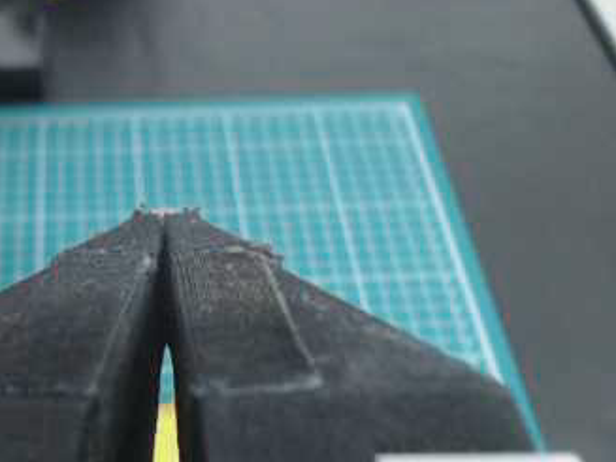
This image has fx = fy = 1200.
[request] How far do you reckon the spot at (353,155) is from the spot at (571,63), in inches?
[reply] Best guess: 6.6 inches.
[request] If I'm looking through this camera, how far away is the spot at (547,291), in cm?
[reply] Looks like 58.7 centimetres.
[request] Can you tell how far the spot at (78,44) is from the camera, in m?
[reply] That's 0.694 metres.
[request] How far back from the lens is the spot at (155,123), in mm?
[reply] Roughly 645 millimetres.
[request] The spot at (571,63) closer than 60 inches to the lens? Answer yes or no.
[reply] Yes
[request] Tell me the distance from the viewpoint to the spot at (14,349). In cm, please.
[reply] The camera is 9.2 centimetres from the spot at (14,349).
